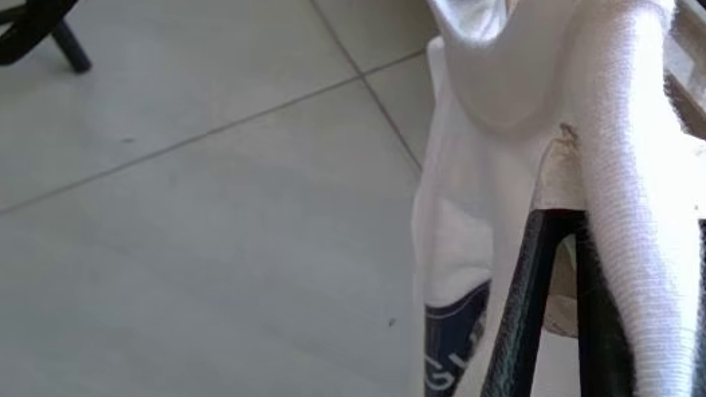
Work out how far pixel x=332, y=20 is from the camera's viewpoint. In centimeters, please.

Around 147 cm

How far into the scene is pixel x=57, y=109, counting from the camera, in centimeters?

Around 139 cm

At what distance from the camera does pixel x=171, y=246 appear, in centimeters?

Around 124 cm

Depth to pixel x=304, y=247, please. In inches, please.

Around 48 in

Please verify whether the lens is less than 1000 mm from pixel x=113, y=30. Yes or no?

No

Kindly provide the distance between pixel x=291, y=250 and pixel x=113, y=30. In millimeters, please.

Around 506 mm

